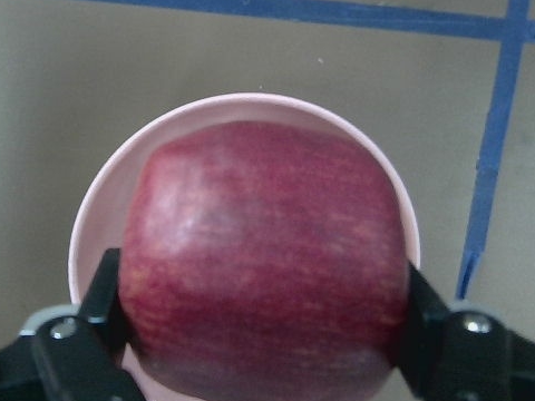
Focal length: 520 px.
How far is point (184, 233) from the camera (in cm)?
12.1
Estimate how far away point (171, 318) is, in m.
0.118
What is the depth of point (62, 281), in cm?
23.1
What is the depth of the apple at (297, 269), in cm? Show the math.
Physical span ~ 6.9 cm
Endpoints: (122, 256), (406, 278)
Apparent span = sqrt((406 - 122)**2 + (278 - 256)**2) = 285 px
Depth = focal length * physical span / apparent span = 520 * 6.9 / 285 = 12.6 cm
